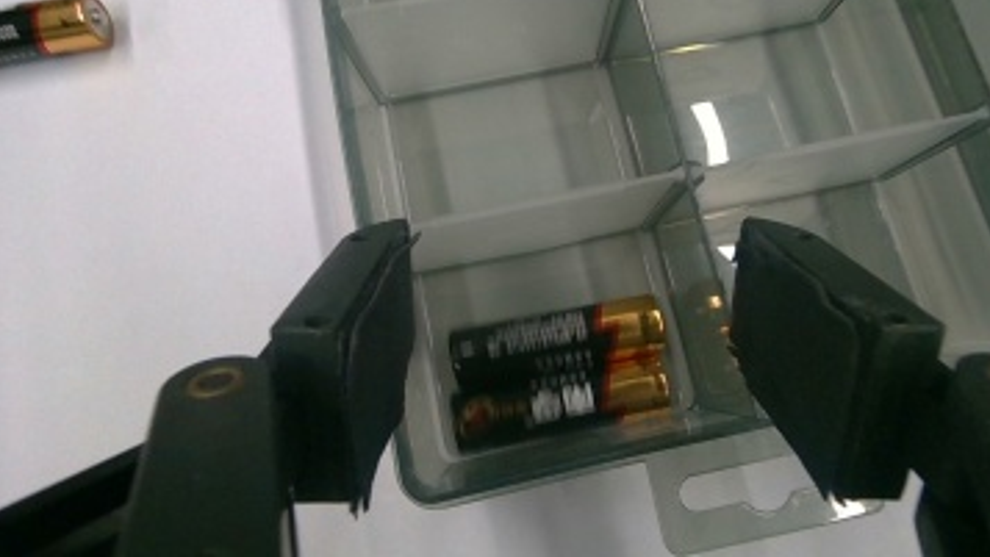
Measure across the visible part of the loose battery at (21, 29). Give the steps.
Physical size ≈ 1.5 cm
Endpoints: (17, 5), (27, 63)
Size in the image = √((27 - 17)² + (63 - 5)²) = 59 px
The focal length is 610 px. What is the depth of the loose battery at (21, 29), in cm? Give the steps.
Distance from the camera = focal length · physical size / size in the image = 610 · 1.5 / 59 = 15.5 cm
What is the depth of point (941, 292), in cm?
15.3
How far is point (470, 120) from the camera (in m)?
0.16
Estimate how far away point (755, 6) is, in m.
0.15
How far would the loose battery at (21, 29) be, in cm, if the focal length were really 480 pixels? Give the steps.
Distance from the camera = focal length · physical size / size in the image = 480 · 1.5 / 59 = 12.2 cm
